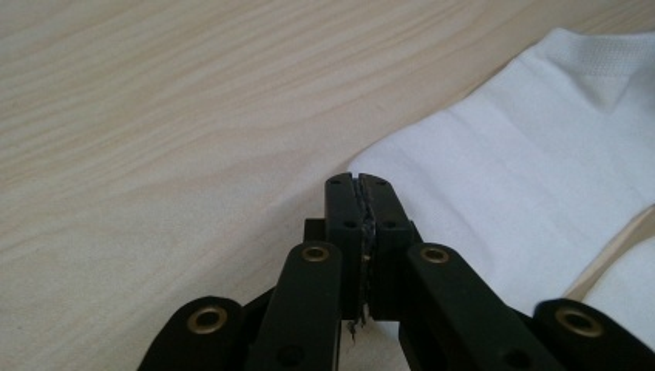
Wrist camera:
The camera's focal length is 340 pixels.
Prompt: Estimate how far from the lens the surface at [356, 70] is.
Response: 15.4 centimeters

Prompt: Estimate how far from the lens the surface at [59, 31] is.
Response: 14.7 centimeters

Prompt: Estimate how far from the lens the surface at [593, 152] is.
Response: 14.8 centimeters

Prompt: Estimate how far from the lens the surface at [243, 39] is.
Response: 15.5 centimeters

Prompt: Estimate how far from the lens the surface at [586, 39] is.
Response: 17.9 centimeters

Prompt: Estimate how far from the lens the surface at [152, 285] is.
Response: 10.9 centimeters

